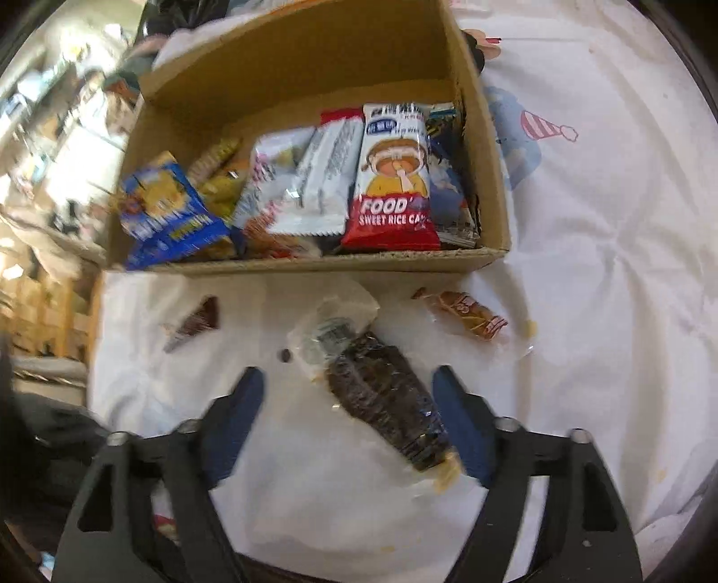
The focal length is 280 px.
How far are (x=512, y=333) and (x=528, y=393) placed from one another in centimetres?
3.8

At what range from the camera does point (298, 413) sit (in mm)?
180

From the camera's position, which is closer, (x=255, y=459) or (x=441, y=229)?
(x=441, y=229)

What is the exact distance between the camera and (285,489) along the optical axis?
0.541 ft

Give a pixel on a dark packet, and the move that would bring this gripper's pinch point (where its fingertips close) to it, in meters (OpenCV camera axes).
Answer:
[382,395], offset (0.019, 0.020, 0.026)

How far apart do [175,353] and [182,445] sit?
0.211 m

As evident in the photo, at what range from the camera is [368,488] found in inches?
5.80

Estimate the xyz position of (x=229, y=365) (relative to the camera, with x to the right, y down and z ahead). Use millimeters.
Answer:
(-97, 55, 209)

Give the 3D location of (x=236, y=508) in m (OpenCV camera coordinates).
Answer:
(-0.096, 0.181, 0.173)

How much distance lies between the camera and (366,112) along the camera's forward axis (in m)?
0.140

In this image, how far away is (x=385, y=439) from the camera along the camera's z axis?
152mm

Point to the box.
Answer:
(314, 263)

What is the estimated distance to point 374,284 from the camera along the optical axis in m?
0.182

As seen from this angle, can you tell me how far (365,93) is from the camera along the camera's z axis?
0.642ft

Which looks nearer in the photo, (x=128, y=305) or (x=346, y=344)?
(x=346, y=344)

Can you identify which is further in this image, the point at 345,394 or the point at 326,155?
the point at 345,394

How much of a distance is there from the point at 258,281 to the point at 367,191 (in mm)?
128

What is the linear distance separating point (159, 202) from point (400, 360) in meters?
0.186

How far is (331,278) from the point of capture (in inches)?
7.62
